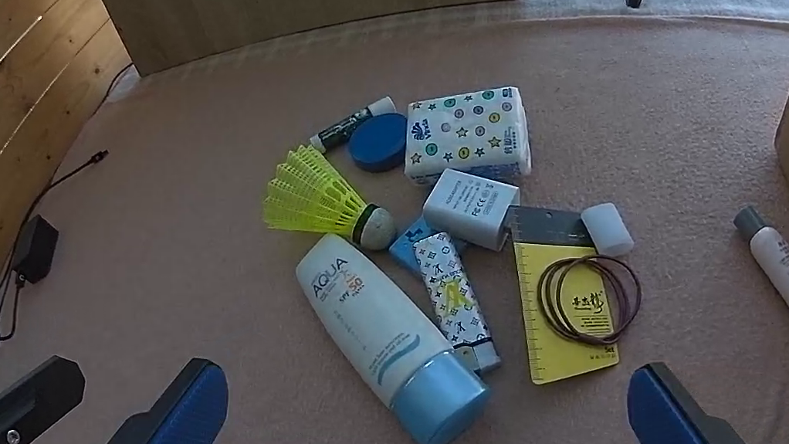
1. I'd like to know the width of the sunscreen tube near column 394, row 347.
Approximately 45 millimeters.
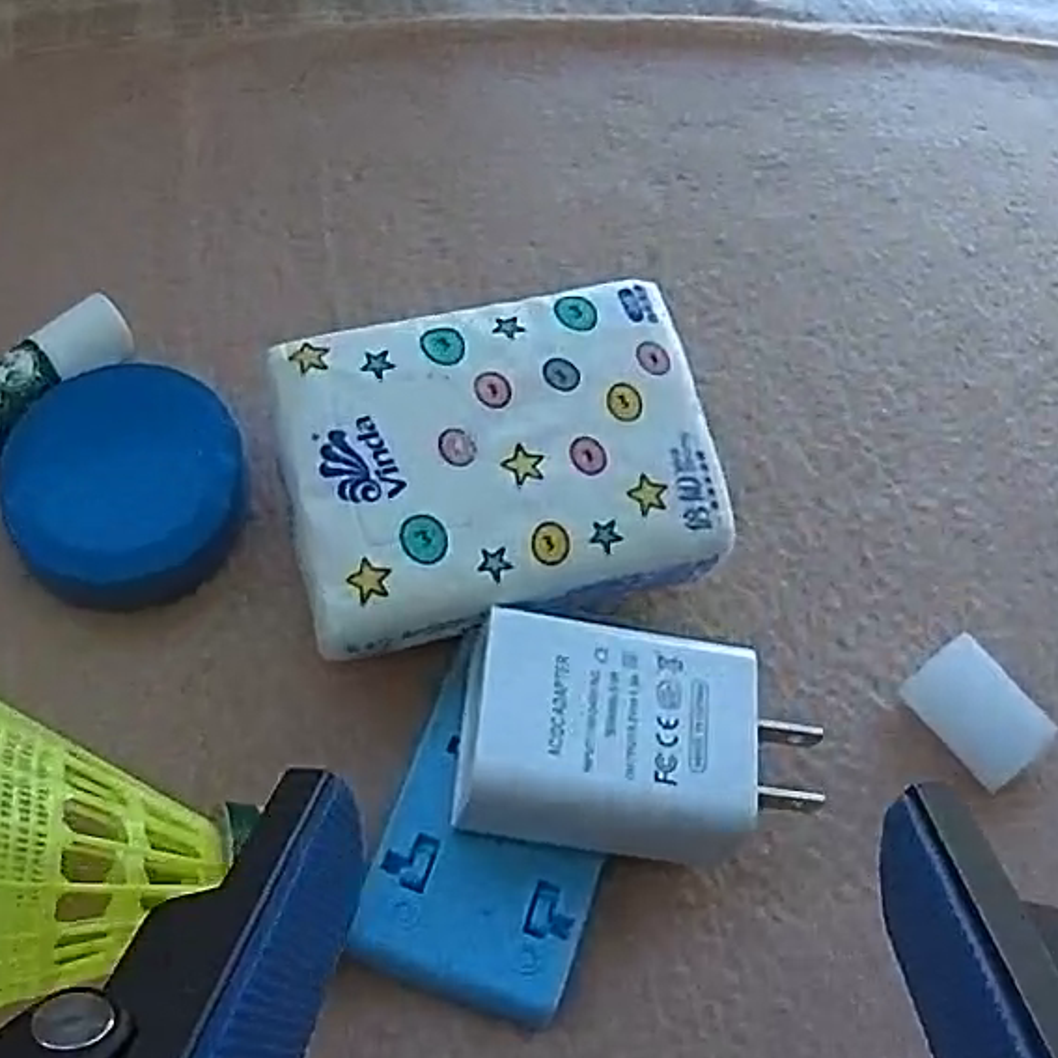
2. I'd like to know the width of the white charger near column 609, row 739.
Approximately 48 millimeters.
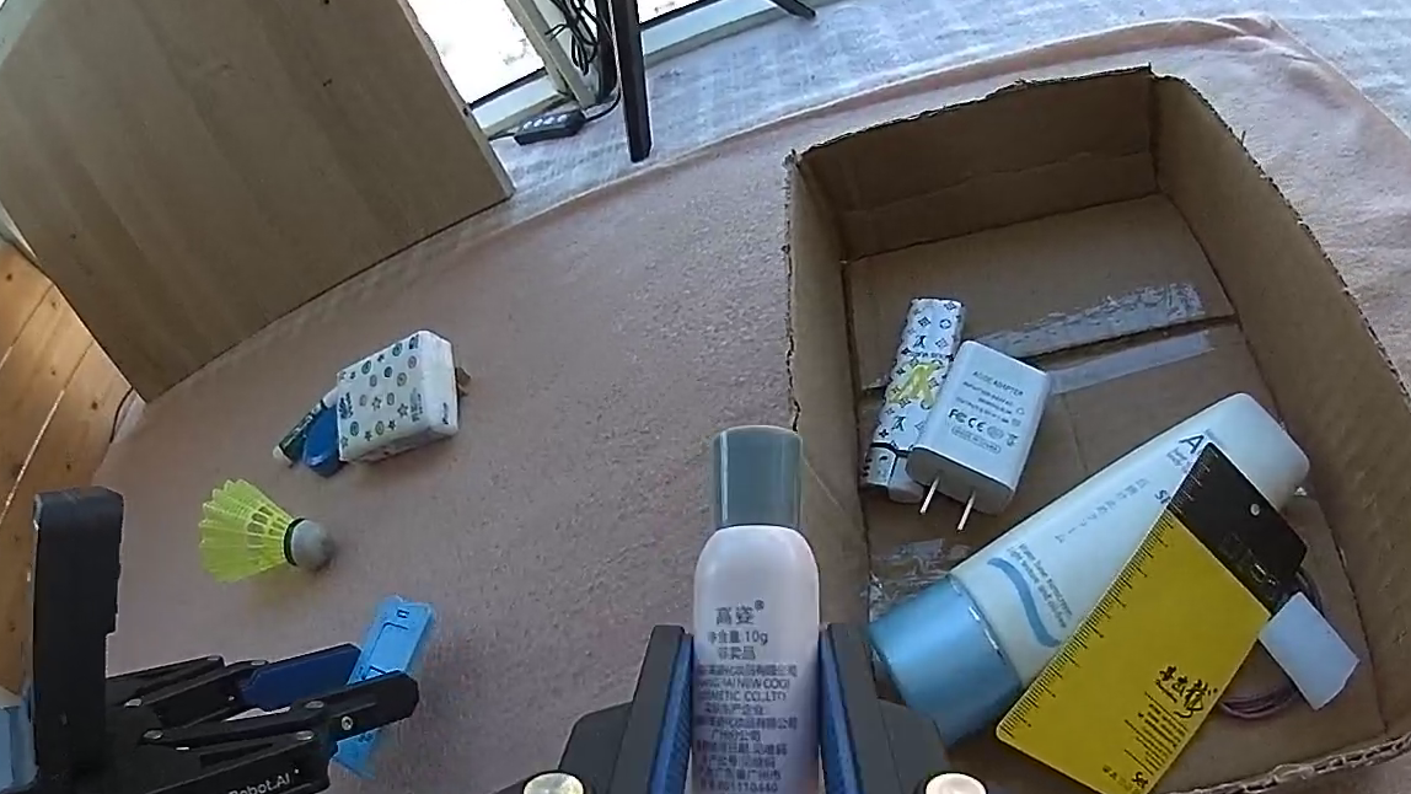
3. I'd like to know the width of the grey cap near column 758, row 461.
Approximately 15 millimeters.
